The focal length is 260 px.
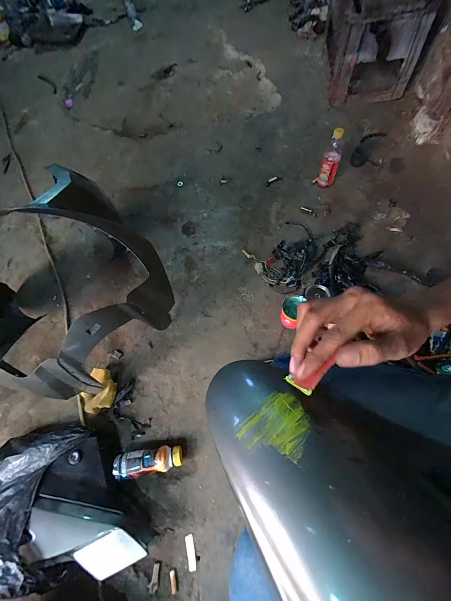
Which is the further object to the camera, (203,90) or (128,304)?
(203,90)

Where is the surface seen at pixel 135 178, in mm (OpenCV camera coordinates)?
(-344, -467, 1028)

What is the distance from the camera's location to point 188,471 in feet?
1.937

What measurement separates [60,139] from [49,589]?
4.790ft

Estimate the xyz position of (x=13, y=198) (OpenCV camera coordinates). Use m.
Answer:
(-0.829, -0.398, 1.056)

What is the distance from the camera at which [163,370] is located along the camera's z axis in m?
0.711

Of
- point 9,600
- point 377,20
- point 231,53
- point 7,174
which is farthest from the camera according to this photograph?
point 231,53

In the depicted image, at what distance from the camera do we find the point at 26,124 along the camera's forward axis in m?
1.207

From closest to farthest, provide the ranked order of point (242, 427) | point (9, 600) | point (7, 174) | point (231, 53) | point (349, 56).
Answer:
1. point (242, 427)
2. point (9, 600)
3. point (349, 56)
4. point (7, 174)
5. point (231, 53)

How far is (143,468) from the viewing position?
1.854 feet

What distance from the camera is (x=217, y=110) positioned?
3.828 ft

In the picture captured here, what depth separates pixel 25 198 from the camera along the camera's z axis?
1047 millimetres

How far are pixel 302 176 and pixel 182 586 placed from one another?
1184 mm

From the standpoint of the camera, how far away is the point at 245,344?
0.717m

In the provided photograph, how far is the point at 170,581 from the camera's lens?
20.28 inches

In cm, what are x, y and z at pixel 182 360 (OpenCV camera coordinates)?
(-11.7, 16.5, 71.6)

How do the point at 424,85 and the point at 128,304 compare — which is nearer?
the point at 128,304

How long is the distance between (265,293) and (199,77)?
3.741 feet

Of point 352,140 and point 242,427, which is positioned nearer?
point 242,427

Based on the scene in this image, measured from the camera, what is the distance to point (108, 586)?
0.512 metres

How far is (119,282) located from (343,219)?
768 mm

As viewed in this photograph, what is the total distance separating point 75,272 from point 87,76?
3.875 ft

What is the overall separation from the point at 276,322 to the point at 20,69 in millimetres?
2024
